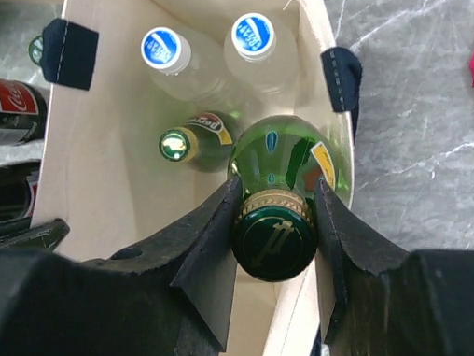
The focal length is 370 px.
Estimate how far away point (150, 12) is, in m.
0.30
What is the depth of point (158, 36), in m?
0.26
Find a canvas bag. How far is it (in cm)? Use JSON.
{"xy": [107, 180], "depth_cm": 29.1}
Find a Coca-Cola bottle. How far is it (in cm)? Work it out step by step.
Position in the image: (16, 106)
Edge pixels: (16, 81), (16, 144)
Size in the image = 144 - 81 = 63 px
Actual size ≈ 5.8 cm
Distance = focal length × actual size / size in the image = 370 × 5.8 / 63 = 34.1 cm
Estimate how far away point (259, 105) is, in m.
0.46
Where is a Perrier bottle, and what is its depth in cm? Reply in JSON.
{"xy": [279, 159], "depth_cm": 17.2}
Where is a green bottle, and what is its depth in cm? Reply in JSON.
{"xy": [213, 135], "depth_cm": 34.3}
